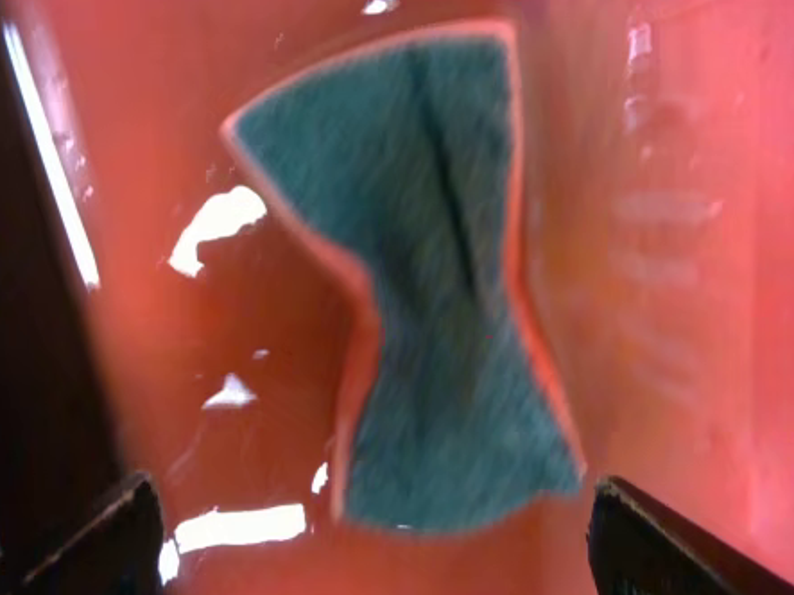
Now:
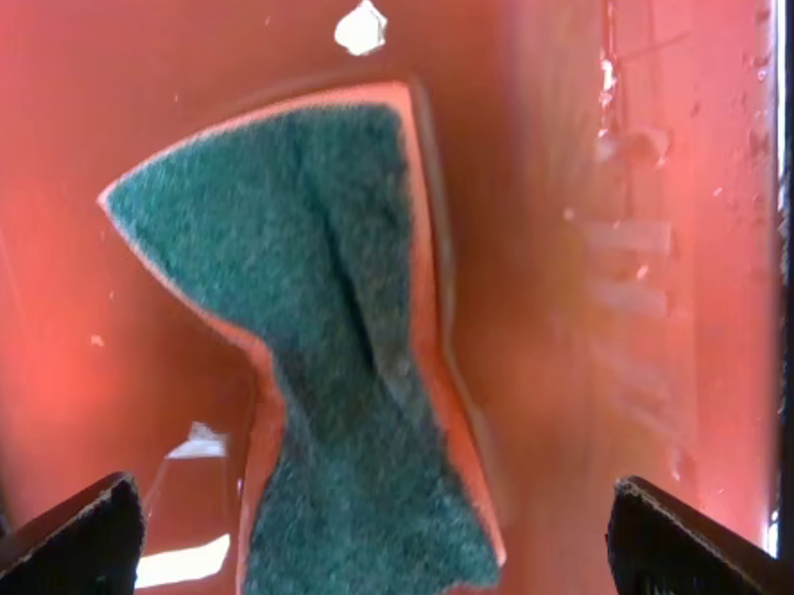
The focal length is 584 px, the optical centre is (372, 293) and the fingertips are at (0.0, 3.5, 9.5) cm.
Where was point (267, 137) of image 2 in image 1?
[389, 64]
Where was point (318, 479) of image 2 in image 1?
[424, 385]
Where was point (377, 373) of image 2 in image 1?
[477, 292]
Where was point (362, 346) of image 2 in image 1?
[464, 266]
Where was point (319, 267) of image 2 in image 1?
[431, 189]
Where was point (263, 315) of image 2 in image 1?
[376, 235]
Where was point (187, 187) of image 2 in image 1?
[313, 111]
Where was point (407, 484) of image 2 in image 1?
[501, 396]
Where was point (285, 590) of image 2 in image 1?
[389, 491]
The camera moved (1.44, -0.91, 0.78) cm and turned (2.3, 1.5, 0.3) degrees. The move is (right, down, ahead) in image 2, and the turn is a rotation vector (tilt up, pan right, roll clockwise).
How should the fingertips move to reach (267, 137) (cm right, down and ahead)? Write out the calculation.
In image 1: (389, 64)
Lens distortion: small
Corrected for the turn = (389, 64) rotated by (-2.3, -1.5, -0.3) degrees = (372, 91)
Disparity in x = 372 - 267 = 105 px
Pixels from centre = 372 - 372 = 0 px
Depth = (focal length · move right - pixels from centre · move ahead) / disparity = (584 · 1.44 - 0 · 0.78) / 105 = (840.96 - 0) / 105 = 840.96 / 105 = 8.0 cm
Right of the camera = (x - centre x) · depth / focal length = (267 - 372) · 8.0 / 584 = -1.4 cm
Down from the camera = (y - centre y) · depth / focal length = (137 - 293) · 8.0 / 584 = -2.1 cm
Offset = (right, down, depth) - fingertips = (-1.4, -2.1, 8.0) - (0.0, 3.5, 9.5) = (-1.4, -5.6, -1.5) cm
Between the fingers? no
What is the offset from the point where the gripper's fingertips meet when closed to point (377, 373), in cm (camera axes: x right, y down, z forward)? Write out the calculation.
In image 1: (477, 292)
Lens distortion: small
Corrected for the turn = (477, 292) rotated by (-2.3, -1.5, -0.3) degrees = (461, 315)
Disparity in x = 461 - 377 = 84 px
Pixels from centre = 461 - 372 = 89 px
Depth = (focal length · move right - pixels from centre · move ahead) / disparity = (584 · 1.44 - 89 · 0.78) / 84 = (840.96 - 69.42) / 84 = 771.54 / 84 = 9.2 cm
Right of the camera = (x - centre x) · depth / focal length = (377 - 372) · 9.2 / 584 = 0.1 cm
Down from the camera = (y - centre y) · depth / focal length = (373 - 293) · 9.2 / 584 = 1.3 cm
Offset = (right, down, depth) - fingertips = (0.1, 1.3, 9.2) - (0.0, 3.5, 9.5) = (0.1, -2.2, -0.3) cm
Between the fingers? no
